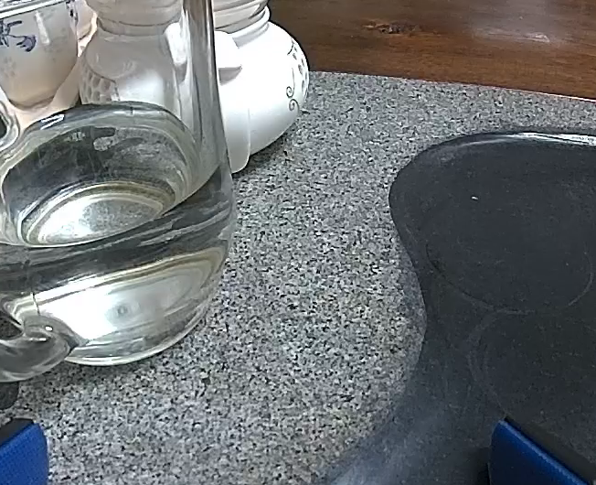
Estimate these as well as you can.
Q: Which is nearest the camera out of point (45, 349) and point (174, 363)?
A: point (45, 349)
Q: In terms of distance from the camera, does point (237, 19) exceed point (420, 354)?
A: yes
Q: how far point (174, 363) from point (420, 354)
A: about 6.4 centimetres
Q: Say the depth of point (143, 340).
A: about 16.6 centimetres
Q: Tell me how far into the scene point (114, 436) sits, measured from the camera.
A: about 15.4 centimetres
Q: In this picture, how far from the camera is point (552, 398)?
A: about 16.2 centimetres
